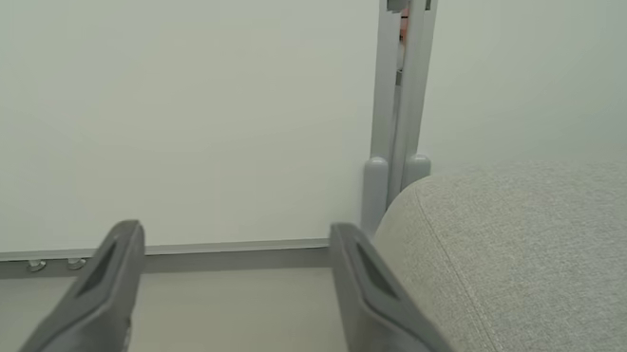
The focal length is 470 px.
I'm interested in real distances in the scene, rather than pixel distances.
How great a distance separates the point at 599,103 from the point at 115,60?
2.447 feet

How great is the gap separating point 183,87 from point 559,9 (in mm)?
549

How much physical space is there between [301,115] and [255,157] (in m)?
0.105

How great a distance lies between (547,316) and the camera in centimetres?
32.9

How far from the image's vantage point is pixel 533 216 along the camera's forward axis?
422 mm

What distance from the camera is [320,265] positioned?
0.918 metres

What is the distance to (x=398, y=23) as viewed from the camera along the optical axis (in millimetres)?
719

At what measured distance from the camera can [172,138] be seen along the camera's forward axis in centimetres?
74.9

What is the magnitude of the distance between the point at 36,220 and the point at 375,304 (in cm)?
87.5

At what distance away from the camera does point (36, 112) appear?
2.290ft

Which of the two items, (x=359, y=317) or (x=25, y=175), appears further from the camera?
(x=25, y=175)

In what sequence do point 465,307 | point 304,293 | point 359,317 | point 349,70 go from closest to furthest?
1. point 359,317
2. point 465,307
3. point 349,70
4. point 304,293

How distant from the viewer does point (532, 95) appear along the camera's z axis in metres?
0.787

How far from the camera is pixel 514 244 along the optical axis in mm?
396

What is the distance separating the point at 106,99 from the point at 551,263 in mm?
629

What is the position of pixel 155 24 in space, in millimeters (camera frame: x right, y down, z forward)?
(-233, -226, 669)

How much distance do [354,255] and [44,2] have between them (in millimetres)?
722

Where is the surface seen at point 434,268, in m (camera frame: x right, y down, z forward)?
(0.099, 0.079, 0.414)

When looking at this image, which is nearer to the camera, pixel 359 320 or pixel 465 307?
pixel 359 320

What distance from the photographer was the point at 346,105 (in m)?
0.764

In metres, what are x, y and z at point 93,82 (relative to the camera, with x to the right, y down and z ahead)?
(-0.345, -0.150, 0.692)

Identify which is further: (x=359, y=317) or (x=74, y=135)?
(x=74, y=135)

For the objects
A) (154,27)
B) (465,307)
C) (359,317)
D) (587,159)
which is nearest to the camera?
(359,317)
